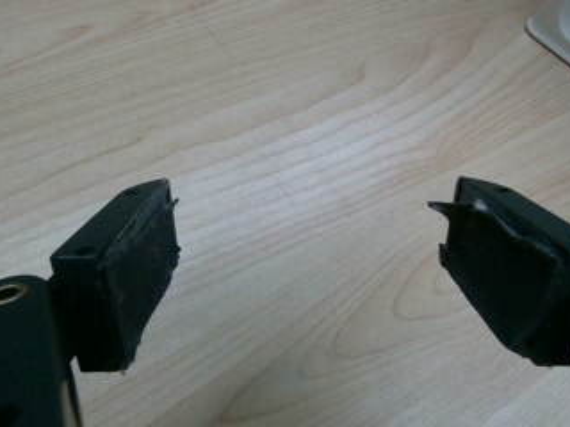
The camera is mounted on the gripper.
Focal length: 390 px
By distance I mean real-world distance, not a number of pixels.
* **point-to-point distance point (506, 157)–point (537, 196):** 2.5 cm
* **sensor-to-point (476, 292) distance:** 9.4 cm
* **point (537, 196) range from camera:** 18.9 cm
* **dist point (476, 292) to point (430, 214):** 8.9 cm
